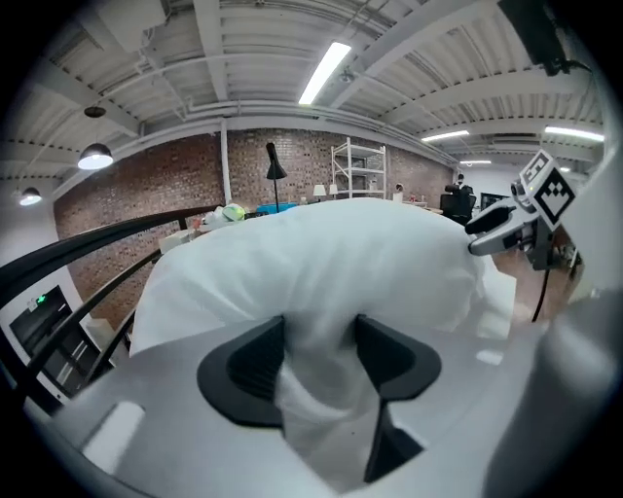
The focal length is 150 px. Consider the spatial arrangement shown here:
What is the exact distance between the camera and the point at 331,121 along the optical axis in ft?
8.68

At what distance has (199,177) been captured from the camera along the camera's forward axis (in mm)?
2133

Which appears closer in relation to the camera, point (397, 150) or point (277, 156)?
point (277, 156)

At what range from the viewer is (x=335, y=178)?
9.999 ft

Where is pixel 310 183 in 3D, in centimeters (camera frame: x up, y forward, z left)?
(130.0, 291.9, 11.2)

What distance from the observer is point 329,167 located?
297.3 cm

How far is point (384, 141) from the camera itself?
126.94 inches

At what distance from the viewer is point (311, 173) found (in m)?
2.88

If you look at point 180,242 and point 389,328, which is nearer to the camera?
point 389,328

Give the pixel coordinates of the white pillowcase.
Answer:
(321, 292)

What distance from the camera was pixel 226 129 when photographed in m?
1.96

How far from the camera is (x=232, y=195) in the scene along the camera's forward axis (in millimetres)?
2449

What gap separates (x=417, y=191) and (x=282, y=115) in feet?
14.81

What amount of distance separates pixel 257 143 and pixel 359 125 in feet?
7.57

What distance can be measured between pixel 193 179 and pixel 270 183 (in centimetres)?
146.4

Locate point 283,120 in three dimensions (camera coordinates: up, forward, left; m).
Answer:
(2.474, 2.341, 0.622)

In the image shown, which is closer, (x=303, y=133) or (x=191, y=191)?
(x=191, y=191)

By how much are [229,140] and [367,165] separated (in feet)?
10.13
